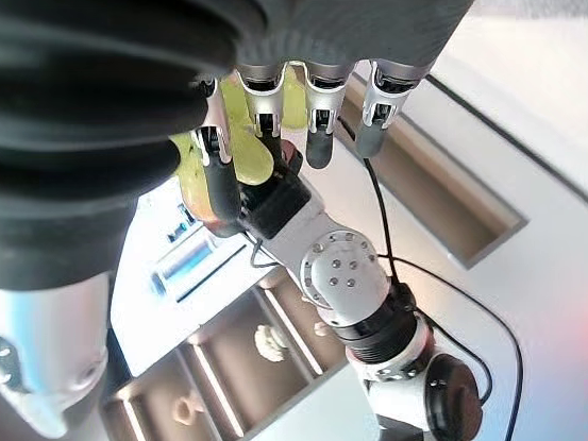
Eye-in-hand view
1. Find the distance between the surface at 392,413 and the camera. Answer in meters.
Around 0.271 m.
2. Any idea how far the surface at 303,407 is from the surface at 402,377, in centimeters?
Around 132.5 cm.
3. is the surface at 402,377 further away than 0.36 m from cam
No.
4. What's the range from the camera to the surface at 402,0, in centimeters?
Around 6.7 cm.
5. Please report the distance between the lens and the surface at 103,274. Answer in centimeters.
Around 9.7 cm.
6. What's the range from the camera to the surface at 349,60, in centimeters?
Around 8.3 cm.
